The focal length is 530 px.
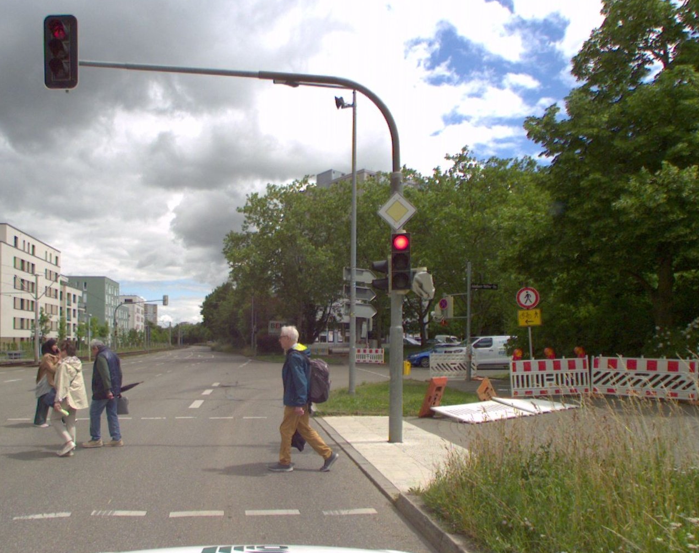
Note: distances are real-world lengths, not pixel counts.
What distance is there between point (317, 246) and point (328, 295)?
484 centimetres

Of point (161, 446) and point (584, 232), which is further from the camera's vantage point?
point (584, 232)

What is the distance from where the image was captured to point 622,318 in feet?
58.4

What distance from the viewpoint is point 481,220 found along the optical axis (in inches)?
1331

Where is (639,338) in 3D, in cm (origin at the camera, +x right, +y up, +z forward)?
(813, -193, 1763)

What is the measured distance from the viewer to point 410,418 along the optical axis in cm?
1064

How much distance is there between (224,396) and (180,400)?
136 centimetres

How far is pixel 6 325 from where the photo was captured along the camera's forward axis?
2555 inches

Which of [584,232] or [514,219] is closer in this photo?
[584,232]

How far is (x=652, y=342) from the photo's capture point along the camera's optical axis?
16.4 m

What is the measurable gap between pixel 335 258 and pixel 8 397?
107 feet

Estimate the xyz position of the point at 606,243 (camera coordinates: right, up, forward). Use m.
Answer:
(7.14, 0.79, 17.69)

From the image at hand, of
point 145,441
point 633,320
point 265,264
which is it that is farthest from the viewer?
point 265,264

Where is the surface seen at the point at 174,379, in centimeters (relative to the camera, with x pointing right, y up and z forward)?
(-742, -421, 2125)

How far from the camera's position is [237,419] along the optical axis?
10.1 meters

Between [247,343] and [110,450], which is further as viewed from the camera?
[247,343]

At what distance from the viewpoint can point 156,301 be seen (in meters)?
50.1

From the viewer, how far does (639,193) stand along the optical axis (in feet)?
47.6

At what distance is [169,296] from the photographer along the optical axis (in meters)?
51.0

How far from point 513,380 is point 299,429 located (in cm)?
1608

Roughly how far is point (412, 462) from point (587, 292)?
1662 centimetres

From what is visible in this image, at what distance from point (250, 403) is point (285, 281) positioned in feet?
114

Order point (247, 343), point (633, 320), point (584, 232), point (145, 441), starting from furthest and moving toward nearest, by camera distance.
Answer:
1. point (247, 343)
2. point (633, 320)
3. point (584, 232)
4. point (145, 441)
